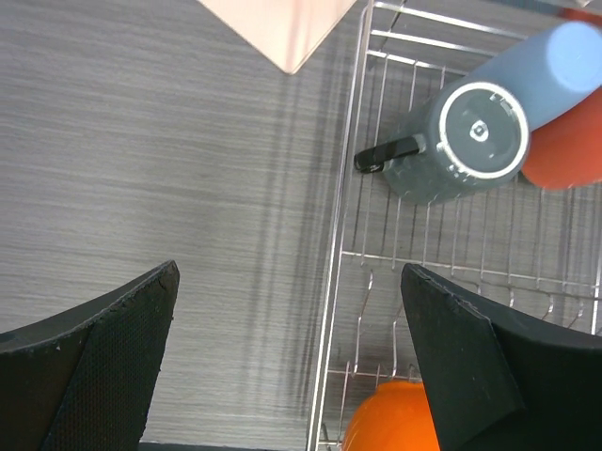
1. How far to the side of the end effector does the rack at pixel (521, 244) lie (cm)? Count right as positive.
+23.7
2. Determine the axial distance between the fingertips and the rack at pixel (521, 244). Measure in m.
0.150
